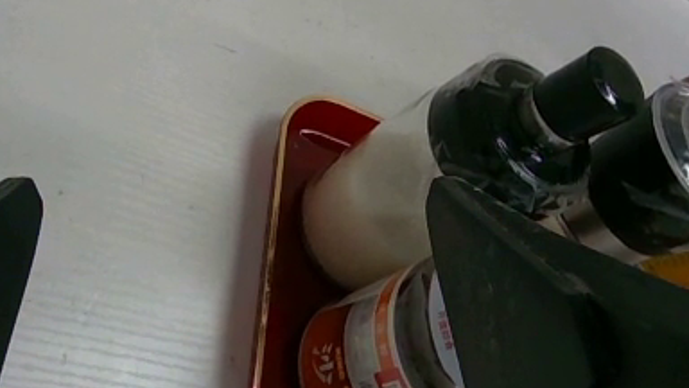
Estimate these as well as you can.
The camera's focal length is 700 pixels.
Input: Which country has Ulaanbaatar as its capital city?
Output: Ulaanbaatar is the capital of Mongolia.
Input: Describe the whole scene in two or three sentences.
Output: A red tray with a gold-coloured rim sits on a pale, streaked surface and holds a pale bottle with a black top and a container with an orange and white label. More items, including another with a black top, are crowded at the right. Dark gripper jaws reach in from both sides of the view.
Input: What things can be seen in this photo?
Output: Red tray, bottles, labelled container, gripper jaws, pale tabletop
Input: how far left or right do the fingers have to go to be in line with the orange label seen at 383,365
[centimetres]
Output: 4.7 centimetres right
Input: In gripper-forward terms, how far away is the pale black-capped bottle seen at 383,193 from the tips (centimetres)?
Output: approximately 6.6 centimetres
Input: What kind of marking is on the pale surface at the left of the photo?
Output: It has faint streaky lines, like light wood grain, with a few small dark specks.
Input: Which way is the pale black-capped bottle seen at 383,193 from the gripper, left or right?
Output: right
